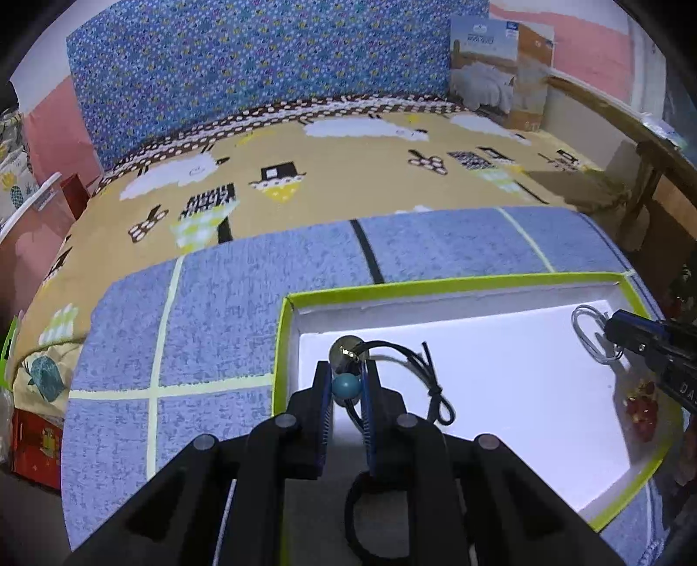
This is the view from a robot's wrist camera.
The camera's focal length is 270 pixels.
From where the camera is, is the spot at pixel column 211, row 281 the more distant one compared to the spot at pixel column 391, row 180?
Nope
Based on this photo, what's the distance between the spot at pixel column 352, row 69 and the spot at pixel column 355, row 117? Round it.
0.38 m
Is the spot at pixel column 355, row 117 more distant from the camera than 0.5 m?
Yep
Estimate depth: the spot at pixel column 559, row 399. Round it.
0.12 m
Depth comparison between the spot at pixel column 352, row 69 and the spot at pixel column 425, row 274: which is farther?
The spot at pixel column 352, row 69
From the viewpoint of this shot, is the spot at pixel column 435, row 352 under 0.3 m away?
Yep
